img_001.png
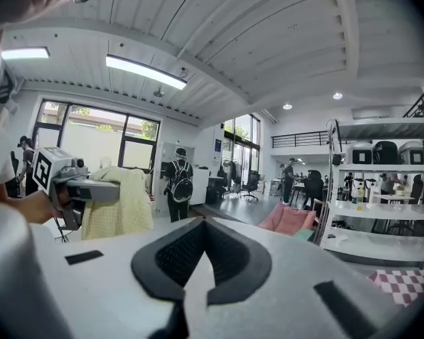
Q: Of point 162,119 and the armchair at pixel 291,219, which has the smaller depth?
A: armchair at pixel 291,219
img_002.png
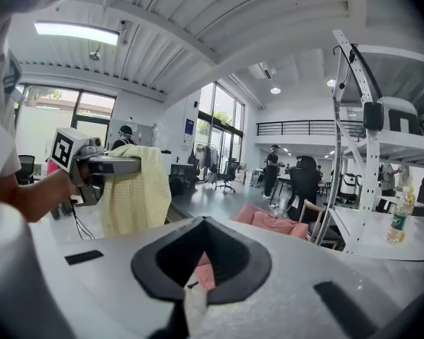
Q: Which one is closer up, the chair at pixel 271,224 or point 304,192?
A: chair at pixel 271,224
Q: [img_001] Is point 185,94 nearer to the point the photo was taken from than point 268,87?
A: no
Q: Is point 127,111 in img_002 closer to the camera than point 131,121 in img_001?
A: yes
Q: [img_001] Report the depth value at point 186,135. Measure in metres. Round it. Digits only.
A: 3.5
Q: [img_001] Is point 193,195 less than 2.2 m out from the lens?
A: no
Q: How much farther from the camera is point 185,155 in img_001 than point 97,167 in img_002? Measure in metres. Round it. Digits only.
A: 1.8
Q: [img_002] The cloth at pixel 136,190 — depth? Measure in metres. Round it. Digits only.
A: 0.2
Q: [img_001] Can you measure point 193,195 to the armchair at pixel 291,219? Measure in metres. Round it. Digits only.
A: 2.4
